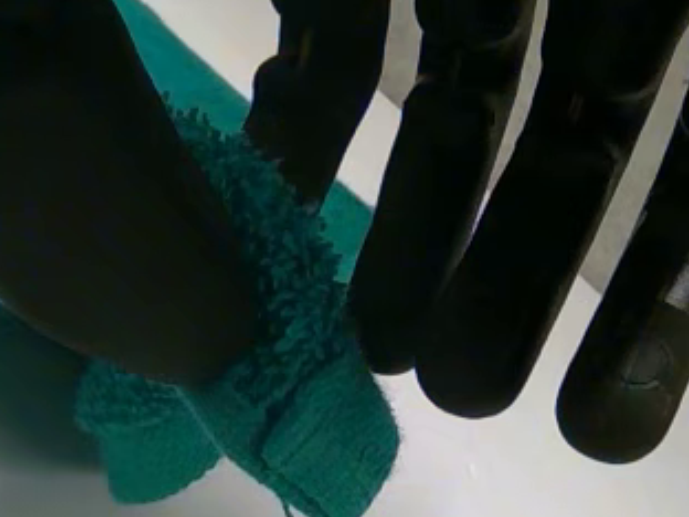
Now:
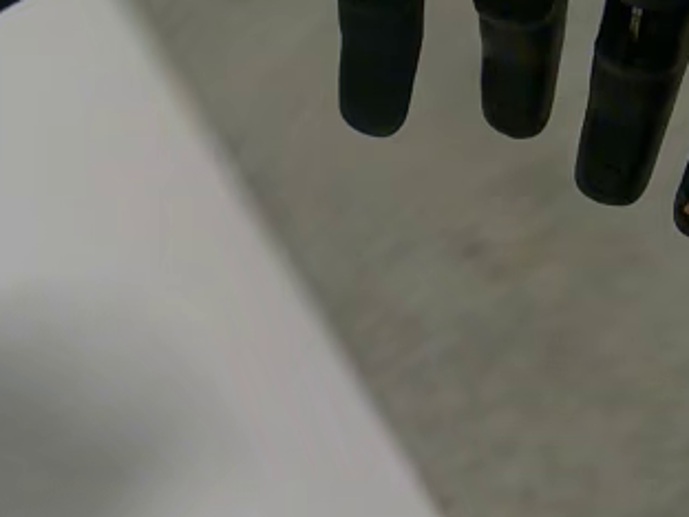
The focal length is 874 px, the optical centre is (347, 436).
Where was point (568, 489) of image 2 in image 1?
out of view
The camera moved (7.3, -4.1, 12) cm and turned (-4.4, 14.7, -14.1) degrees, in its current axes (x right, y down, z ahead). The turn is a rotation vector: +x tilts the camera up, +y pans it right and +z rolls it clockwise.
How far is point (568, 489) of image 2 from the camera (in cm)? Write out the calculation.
Match in image 1: out of view, so can't triangulate
Depth ≈ 56.1 cm
